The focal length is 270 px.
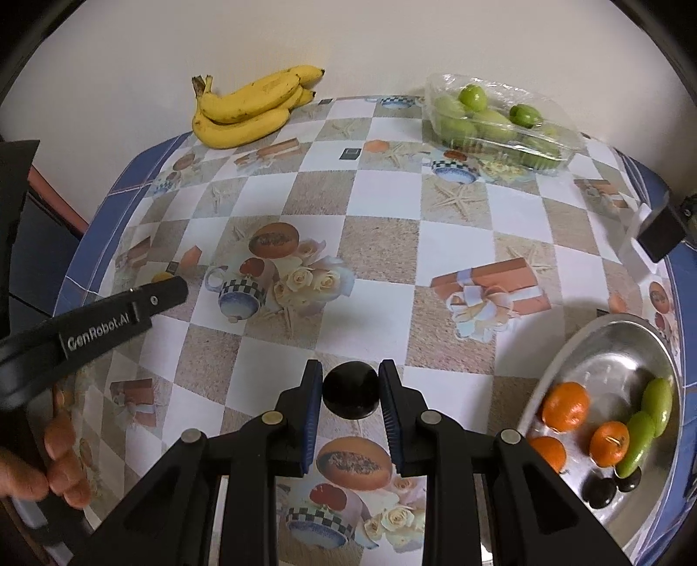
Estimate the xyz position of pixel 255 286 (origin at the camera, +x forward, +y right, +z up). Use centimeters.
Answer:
(22.8, -8.2, 1.2)

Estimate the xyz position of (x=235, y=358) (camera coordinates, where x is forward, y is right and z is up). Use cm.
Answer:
(20.7, -9.3, -4.9)

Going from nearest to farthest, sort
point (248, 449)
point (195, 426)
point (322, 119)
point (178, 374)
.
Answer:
point (248, 449)
point (195, 426)
point (178, 374)
point (322, 119)

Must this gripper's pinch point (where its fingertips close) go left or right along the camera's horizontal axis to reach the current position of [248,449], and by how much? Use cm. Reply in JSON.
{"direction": "left", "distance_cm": 2.9}

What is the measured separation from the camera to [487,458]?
0.205 ft

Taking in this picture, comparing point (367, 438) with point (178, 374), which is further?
point (178, 374)

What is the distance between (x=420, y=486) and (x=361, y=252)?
18.9 centimetres

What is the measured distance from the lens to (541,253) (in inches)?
7.53

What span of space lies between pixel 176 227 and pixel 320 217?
20.2 cm

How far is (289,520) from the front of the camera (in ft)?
0.485

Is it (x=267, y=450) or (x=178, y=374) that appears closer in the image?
(x=267, y=450)

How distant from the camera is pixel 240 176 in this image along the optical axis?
11.55 inches

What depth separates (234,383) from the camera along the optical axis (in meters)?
0.199

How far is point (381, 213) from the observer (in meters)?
0.232

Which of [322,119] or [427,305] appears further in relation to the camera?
[322,119]

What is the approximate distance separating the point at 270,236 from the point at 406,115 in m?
0.249

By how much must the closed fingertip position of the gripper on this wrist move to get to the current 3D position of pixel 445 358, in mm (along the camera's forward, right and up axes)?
(49, 69, -5)

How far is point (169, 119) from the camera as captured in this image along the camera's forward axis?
0.384m

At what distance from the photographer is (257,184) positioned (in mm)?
279

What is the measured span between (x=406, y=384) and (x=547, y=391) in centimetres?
10.6

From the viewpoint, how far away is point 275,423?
0.250 feet

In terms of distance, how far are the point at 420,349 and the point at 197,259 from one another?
0.241m

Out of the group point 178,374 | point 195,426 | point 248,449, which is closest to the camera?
point 248,449

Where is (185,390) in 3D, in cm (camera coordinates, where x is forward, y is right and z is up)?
(20.3, -14.8, -8.4)

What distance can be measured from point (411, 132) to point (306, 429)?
0.330 meters

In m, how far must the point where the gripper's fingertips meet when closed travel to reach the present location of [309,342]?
0.078

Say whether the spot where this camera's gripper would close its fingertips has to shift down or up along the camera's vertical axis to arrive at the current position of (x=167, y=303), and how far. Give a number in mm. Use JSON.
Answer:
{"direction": "up", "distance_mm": 34}
